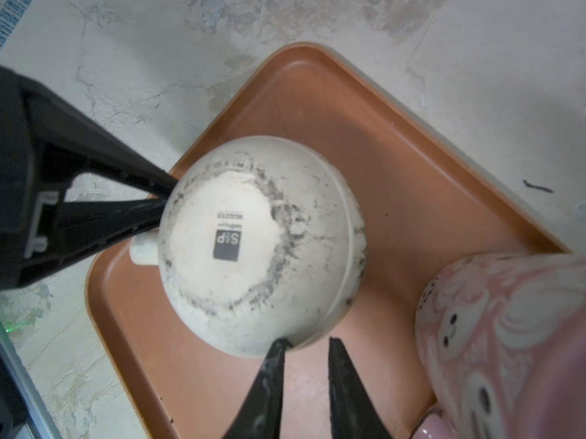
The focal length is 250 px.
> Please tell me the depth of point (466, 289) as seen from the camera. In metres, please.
I'd say 0.095 m.
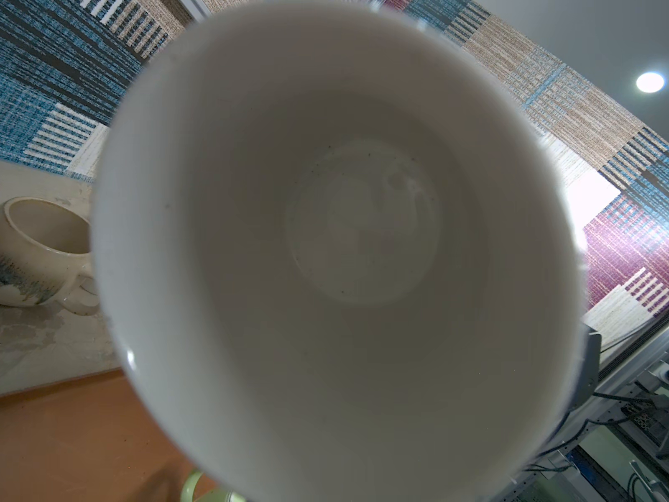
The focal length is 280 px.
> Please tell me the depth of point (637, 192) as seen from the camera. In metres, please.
I'd say 0.646 m.
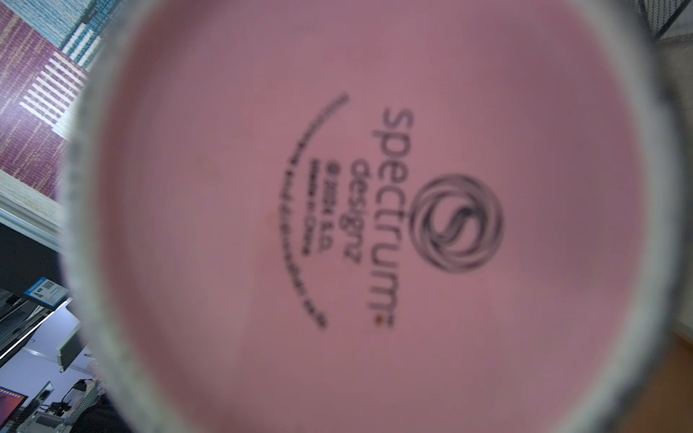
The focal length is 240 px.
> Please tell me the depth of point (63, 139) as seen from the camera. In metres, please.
I'd say 0.525 m.
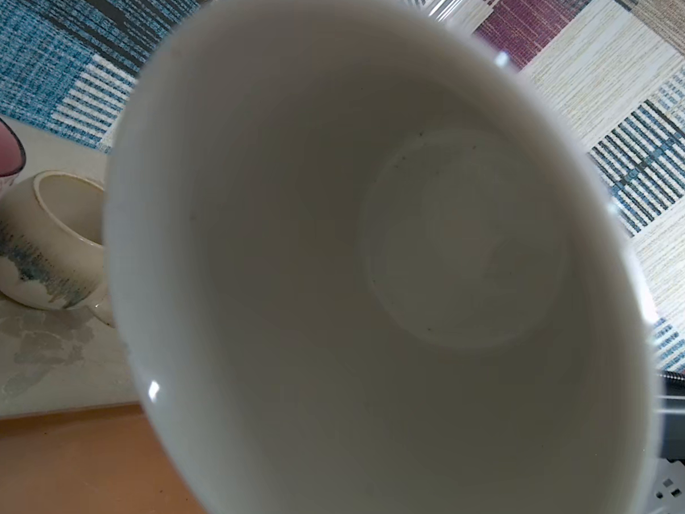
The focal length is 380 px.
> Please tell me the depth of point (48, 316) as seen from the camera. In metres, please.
I'd say 0.363 m.
